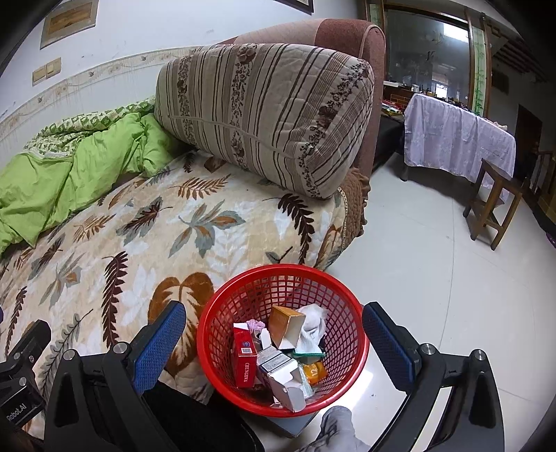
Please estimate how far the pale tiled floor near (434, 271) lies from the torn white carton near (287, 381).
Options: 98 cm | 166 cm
98 cm
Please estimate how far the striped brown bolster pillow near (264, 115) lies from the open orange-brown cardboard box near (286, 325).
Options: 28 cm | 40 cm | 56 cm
40 cm
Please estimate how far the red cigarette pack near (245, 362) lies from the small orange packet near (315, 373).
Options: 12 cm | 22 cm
12 cm
